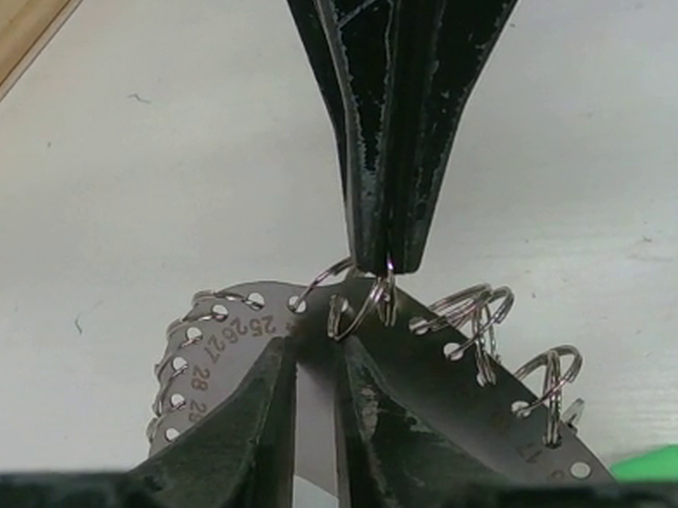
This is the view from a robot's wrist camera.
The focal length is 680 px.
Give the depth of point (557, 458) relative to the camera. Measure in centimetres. The range from the camera to point (557, 458) is 14.5 cm.
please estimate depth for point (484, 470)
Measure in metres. Looking through the camera, point (484, 470) is about 0.078 m away.
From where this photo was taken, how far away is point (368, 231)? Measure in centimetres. Measured from the camera, point (368, 231) is 12.2 cm away.
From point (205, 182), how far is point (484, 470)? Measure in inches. The straight-line distance between point (205, 182) and point (484, 470) is 10.5 in.
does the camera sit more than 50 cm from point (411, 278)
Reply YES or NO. NO.
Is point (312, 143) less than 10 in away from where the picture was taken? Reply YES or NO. NO.
